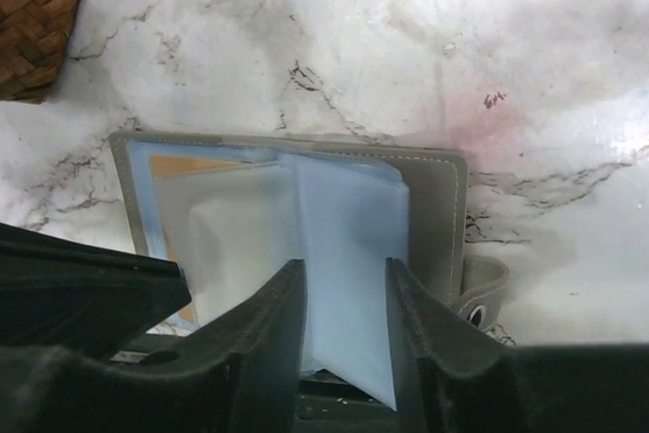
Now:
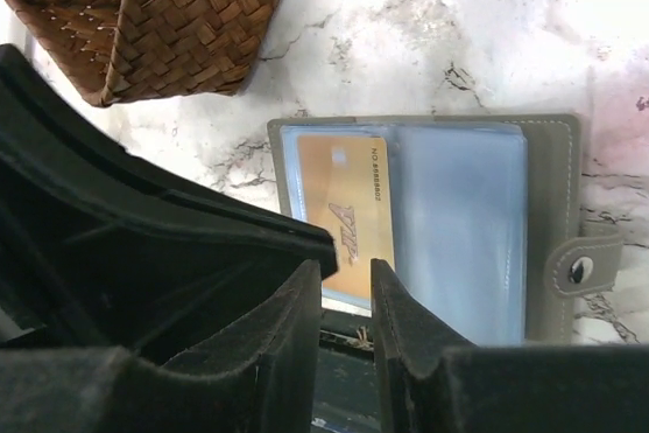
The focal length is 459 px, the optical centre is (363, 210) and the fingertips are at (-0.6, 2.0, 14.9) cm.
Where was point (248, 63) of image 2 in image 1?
[55, 64]
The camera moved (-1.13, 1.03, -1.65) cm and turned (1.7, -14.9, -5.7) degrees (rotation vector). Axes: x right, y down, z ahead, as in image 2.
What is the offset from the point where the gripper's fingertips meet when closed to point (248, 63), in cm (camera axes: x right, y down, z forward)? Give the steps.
Same point in image 1: (55, 64)
Lens distortion: small, but the point shifts too little to triangulate reliably
Estimated depth ≈ 24.4 cm
Right of the camera = (x − centre x) × depth / focal length = (248 − 363) × 24.4 / 459 = -6.1 cm
Down from the camera = (y − centre y) × depth / focal length = (63 − 210) × 24.4 / 459 = -7.8 cm
Offset = (right, down, depth) − fingertips = (-6.1, -7.8, 24.4) − (-0.6, 2.0, 14.9) = (-5.5, -9.8, 9.5) cm
Would the fingertips close on that exact spot? no
